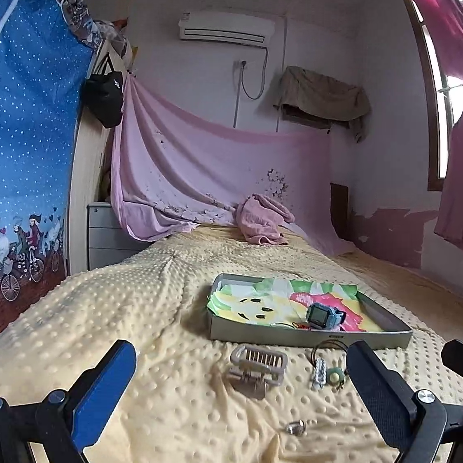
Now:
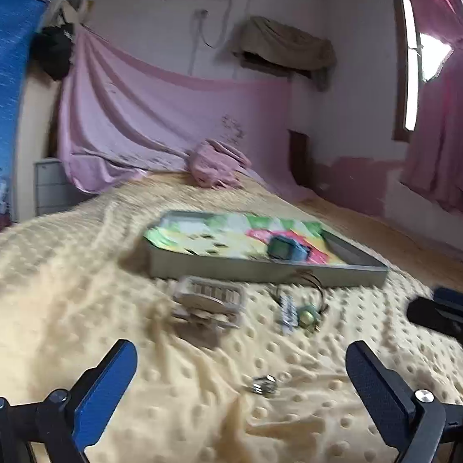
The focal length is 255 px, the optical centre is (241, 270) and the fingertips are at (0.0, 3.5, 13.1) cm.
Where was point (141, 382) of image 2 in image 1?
[207, 420]
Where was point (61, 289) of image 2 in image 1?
[137, 345]
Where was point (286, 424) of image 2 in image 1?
[309, 455]
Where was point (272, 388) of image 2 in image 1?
[302, 430]
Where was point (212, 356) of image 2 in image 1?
[259, 405]
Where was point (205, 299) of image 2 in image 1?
[256, 364]
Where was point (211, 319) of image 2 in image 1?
[259, 377]
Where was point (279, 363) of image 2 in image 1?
[309, 412]
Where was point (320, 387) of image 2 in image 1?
[338, 431]
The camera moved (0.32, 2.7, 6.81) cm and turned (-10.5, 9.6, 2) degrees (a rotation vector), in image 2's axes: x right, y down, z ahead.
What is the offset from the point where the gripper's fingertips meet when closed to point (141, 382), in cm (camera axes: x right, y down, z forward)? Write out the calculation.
Same point in image 1: (207, 420)
Lens distortion: too large to triangulate
Estimated depth ≈ 14.5 cm
Right of the camera ≈ -6.5 cm
Down from the camera ≈ 7.2 cm
Offset = (right, down, depth) − fingertips = (-6.5, 7.2, 14.5) − (0.0, 3.5, 13.1) = (-6.5, 3.7, 1.4) cm
Would the fingertips close on that exact spot? no
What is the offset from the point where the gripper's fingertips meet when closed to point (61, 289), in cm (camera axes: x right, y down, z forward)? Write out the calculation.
Same point in image 1: (137, 345)
Lens distortion: too large to triangulate
Estimated depth ≈ 20.2 cm
Right of the camera ≈ -17.5 cm
Down from the camera ≈ 1.9 cm
Offset = (right, down, depth) − fingertips = (-17.5, 1.9, 20.2) − (0.0, 3.5, 13.1) = (-17.5, -1.6, 7.1) cm
Would the fingertips close on that exact spot? no
